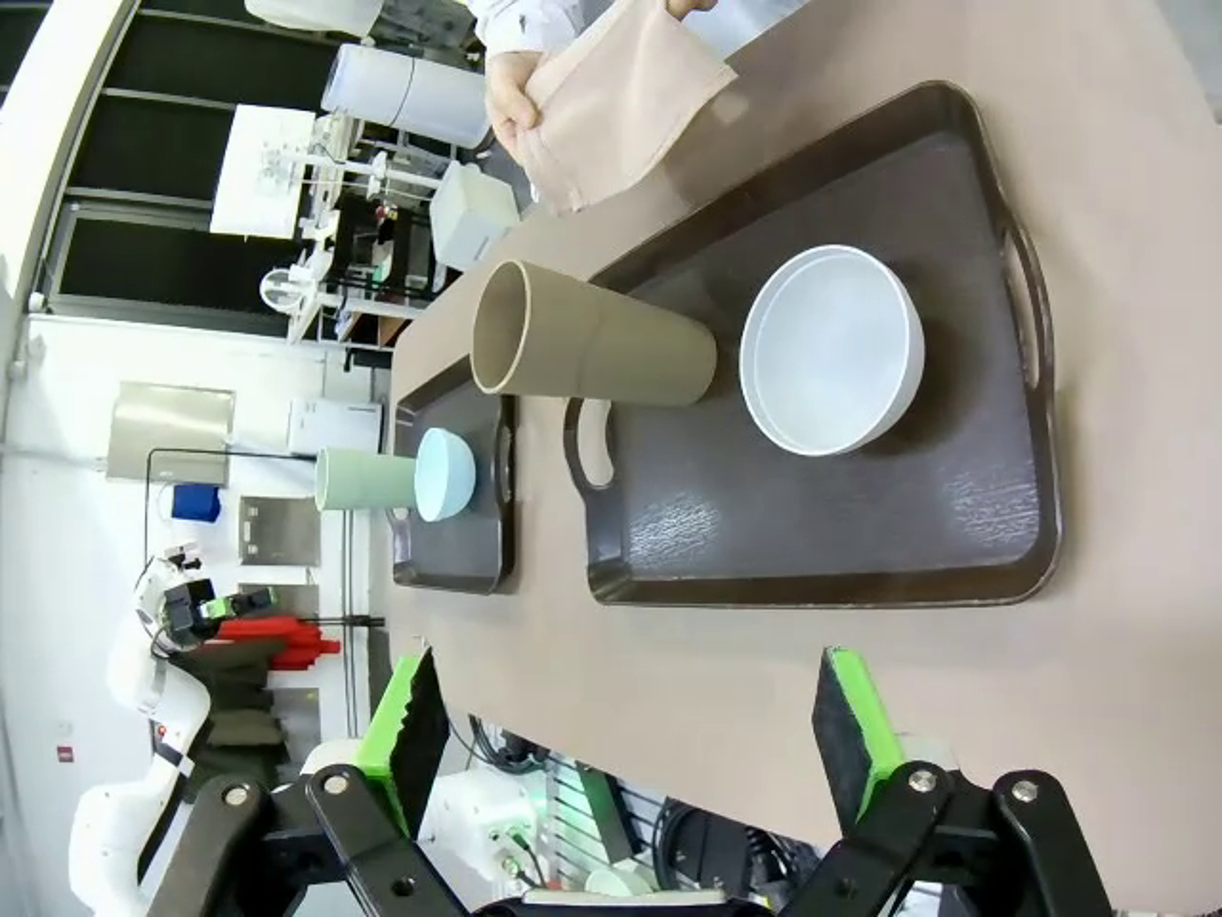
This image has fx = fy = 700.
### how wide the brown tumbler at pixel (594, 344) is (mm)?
72 millimeters.

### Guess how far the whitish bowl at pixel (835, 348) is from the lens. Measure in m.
0.386 meters.

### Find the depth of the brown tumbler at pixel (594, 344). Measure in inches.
16.9 inches.

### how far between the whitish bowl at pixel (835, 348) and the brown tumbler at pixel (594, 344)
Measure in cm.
14.7 centimeters.

